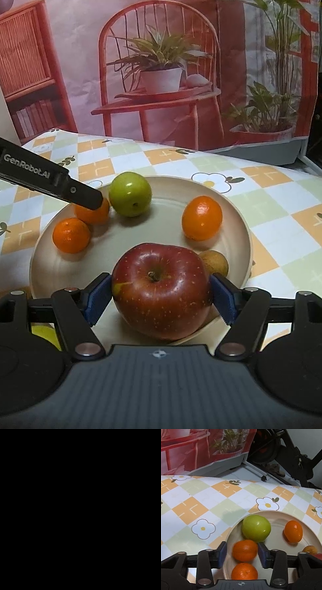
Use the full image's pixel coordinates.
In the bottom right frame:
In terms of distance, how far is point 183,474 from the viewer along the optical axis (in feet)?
2.420

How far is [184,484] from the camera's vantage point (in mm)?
287

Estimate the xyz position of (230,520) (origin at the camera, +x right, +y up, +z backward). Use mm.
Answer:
(-22, -21, -245)

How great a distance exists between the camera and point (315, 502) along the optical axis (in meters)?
0.352

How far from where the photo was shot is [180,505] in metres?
0.242

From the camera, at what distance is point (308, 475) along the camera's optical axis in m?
1.028

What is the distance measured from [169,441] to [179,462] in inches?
6.26

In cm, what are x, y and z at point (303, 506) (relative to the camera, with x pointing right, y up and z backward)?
(17.3, 0.9, -32.5)

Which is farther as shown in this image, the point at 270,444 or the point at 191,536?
the point at 270,444

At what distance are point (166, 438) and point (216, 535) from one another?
1.941 ft

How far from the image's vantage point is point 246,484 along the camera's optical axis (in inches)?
13.17

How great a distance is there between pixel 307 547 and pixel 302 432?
1311mm

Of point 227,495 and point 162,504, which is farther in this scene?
point 227,495

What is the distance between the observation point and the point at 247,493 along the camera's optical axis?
30.9cm

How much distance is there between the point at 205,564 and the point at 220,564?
0.089 feet

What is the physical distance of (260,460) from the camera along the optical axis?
1.242 m

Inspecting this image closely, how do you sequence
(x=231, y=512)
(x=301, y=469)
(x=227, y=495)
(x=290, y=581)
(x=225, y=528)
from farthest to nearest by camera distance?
(x=301, y=469) > (x=227, y=495) > (x=231, y=512) > (x=225, y=528) > (x=290, y=581)

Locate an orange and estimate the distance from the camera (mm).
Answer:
(244, 550), 172 mm
